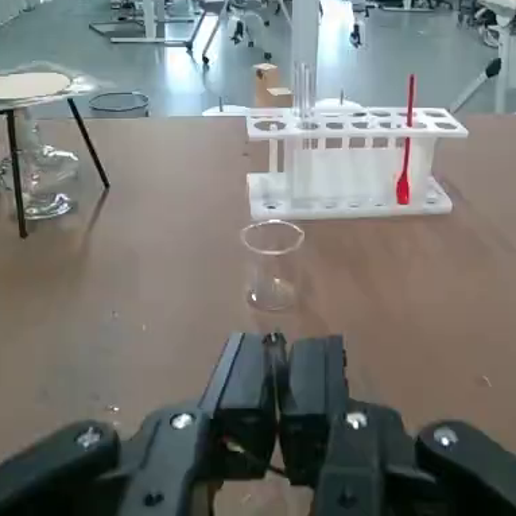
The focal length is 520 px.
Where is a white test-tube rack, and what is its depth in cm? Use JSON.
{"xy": [340, 159], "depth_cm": 53.5}
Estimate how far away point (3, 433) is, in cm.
30.8
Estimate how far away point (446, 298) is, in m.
0.441
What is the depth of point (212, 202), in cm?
56.6
